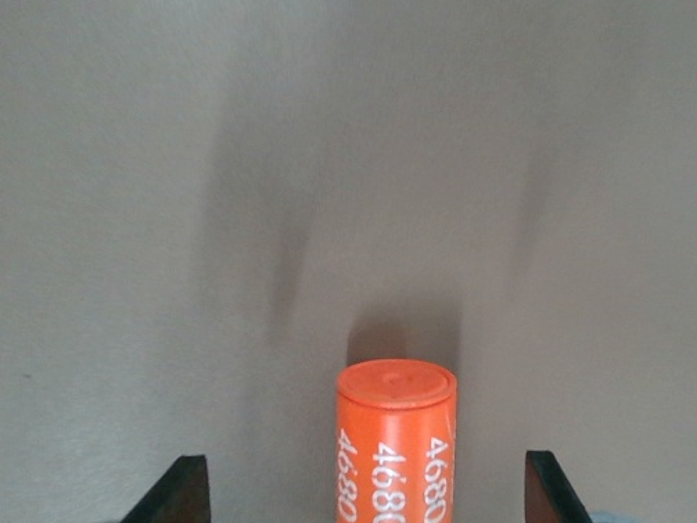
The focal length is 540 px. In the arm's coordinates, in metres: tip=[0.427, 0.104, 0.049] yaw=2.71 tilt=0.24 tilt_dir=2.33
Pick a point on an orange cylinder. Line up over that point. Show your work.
Orange cylinder: pixel (396, 403)
Spot straight below the gripper: (357, 427)
Gap right in the picture: about 0.015 m
Gap up in the picture: about 0.009 m
Picture right, in the arm's axes = (cos(yaw), sin(yaw)) = (cos(2.71), sin(2.71)) = (-0.908, 0.418)
Picture up, in the arm's axes = (-sin(yaw), cos(yaw)) = (-0.418, -0.908)
Move = gap right * picture right + gap up * picture up = 0.015 * (-0.908, 0.418) + 0.009 * (-0.418, -0.908) = (-0.017, -0.002) m
Target = tip + move = (0.427, 0.104) + (-0.017, -0.002) = (0.410, 0.102) m
Length of the move = sqrt((-0.017)^2 + (-0.002)^2) = 0.017 m
Already lined up (within 0.02 m)? 0.017 < 0.02, so yes
